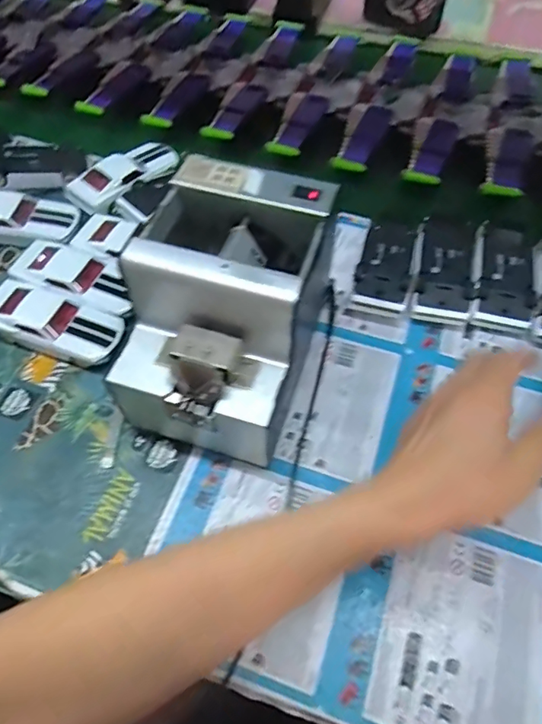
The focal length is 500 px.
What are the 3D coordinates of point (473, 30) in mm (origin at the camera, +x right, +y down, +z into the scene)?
(313, -514, 780)

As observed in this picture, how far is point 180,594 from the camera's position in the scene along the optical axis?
0.854ft

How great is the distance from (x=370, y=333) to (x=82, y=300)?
27.0 centimetres

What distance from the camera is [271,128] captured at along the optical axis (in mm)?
608

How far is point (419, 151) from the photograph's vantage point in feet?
1.91

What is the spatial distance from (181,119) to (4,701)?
59.4 centimetres

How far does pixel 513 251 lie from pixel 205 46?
520 millimetres

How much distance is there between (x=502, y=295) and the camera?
1.484 ft

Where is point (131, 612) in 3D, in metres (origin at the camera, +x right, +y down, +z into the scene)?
(-0.070, 0.126, 0.253)

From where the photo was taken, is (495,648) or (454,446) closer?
(454,446)

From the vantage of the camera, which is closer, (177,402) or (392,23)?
(177,402)

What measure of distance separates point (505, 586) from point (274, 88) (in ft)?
2.04

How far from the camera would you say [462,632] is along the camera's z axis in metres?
0.34

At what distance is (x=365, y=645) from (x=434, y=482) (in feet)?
0.46

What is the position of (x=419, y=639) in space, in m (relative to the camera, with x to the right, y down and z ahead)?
(0.101, 0.188, 0.340)

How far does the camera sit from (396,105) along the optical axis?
624mm

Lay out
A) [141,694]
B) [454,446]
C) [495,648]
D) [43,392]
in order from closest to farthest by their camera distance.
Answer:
[141,694], [454,446], [495,648], [43,392]

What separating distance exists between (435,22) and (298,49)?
0.735 ft

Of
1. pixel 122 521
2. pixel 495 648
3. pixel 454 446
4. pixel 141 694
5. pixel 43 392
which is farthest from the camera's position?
pixel 43 392

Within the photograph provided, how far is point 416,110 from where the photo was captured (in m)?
0.63

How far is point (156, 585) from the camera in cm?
26.2

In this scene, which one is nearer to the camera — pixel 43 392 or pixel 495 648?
pixel 495 648

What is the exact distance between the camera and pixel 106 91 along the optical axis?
0.66 m
